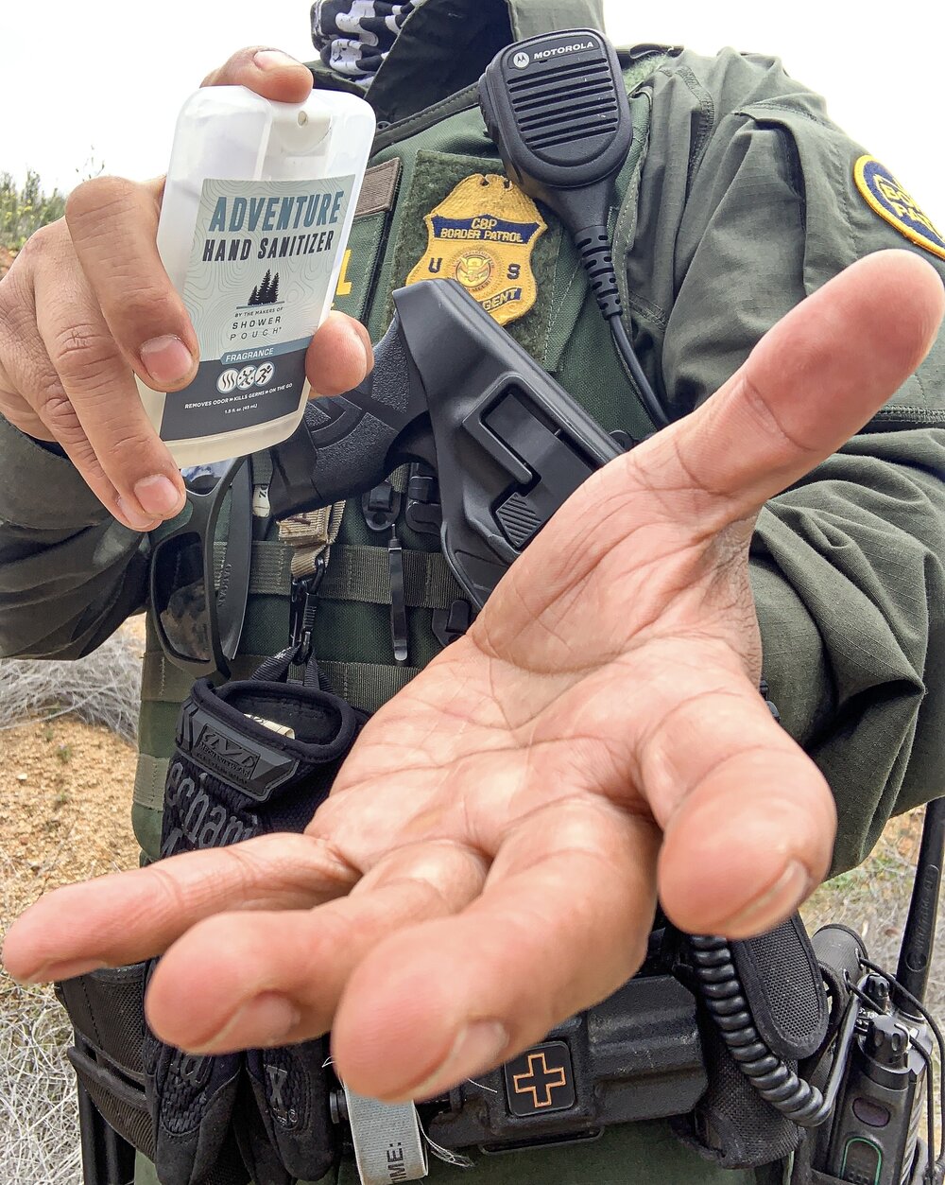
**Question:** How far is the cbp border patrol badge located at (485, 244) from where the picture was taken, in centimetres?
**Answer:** Roughly 63.6 cm.

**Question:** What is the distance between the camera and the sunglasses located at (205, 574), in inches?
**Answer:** Roughly 24.6 in.

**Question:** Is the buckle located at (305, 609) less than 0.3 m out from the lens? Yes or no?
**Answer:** No.

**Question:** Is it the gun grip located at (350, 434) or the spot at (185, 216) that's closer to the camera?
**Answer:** The spot at (185, 216).

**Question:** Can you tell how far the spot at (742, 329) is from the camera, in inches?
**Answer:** Roughly 21.8 in.

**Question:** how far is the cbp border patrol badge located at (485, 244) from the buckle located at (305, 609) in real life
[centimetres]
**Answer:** Roughly 19.5 cm.

